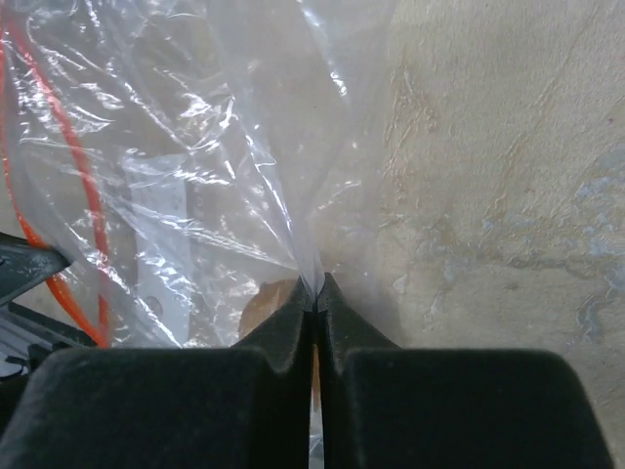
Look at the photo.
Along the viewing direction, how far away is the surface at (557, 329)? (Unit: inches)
5.9

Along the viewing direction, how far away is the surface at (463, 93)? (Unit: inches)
6.1

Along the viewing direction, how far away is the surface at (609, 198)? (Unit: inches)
5.3

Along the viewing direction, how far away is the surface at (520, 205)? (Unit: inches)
5.9

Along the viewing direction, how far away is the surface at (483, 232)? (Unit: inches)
6.3

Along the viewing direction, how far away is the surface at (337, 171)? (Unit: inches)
7.7

